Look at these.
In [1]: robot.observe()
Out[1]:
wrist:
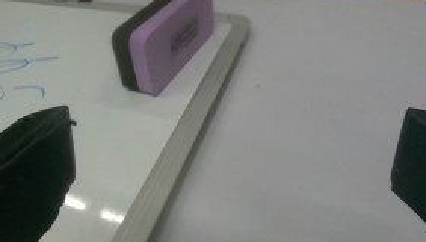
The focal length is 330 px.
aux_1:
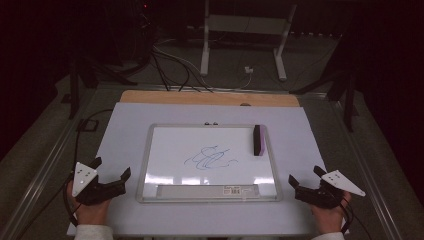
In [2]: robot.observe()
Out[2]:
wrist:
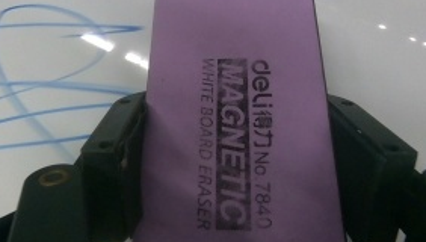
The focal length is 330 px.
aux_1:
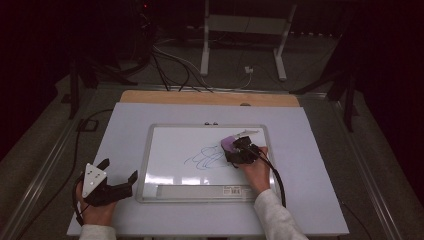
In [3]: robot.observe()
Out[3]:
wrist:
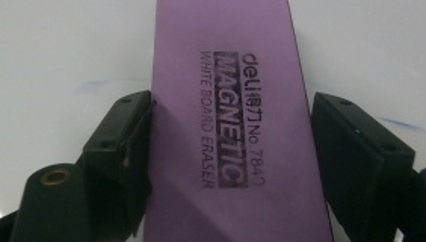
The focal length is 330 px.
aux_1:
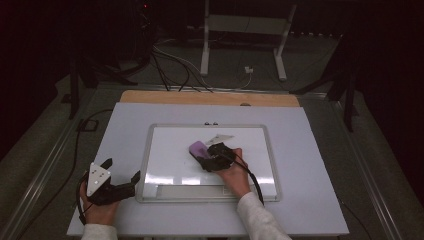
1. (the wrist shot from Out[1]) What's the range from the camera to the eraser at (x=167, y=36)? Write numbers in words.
twenty-three centimetres
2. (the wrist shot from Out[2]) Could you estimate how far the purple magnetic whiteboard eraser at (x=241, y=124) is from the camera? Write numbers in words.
eight centimetres
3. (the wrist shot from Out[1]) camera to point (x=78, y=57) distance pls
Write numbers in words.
twenty-nine centimetres
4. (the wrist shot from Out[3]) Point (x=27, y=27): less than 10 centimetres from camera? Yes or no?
no
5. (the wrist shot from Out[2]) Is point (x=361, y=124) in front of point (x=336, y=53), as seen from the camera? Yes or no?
yes
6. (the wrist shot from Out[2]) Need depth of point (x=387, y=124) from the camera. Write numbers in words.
twelve centimetres
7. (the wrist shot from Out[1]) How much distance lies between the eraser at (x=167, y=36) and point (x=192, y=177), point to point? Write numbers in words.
ten centimetres
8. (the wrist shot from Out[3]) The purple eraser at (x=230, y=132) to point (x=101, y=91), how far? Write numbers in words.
eight centimetres
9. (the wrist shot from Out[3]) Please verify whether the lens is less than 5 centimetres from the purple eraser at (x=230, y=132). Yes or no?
no
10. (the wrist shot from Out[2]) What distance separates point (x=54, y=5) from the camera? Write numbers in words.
thirteen centimetres
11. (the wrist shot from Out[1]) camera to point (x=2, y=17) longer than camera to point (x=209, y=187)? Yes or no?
yes
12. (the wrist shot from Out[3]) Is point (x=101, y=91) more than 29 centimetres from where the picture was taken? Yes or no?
no
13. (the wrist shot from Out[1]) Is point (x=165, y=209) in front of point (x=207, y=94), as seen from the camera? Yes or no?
yes
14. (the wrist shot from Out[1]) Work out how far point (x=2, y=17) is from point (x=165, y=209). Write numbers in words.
thirty-two centimetres
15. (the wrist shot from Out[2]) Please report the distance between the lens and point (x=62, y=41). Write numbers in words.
thirteen centimetres
